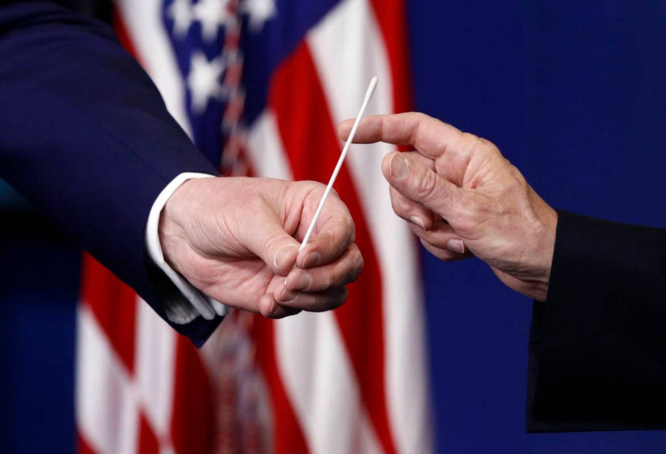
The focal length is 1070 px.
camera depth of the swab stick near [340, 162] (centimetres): 67
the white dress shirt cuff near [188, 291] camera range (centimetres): 78
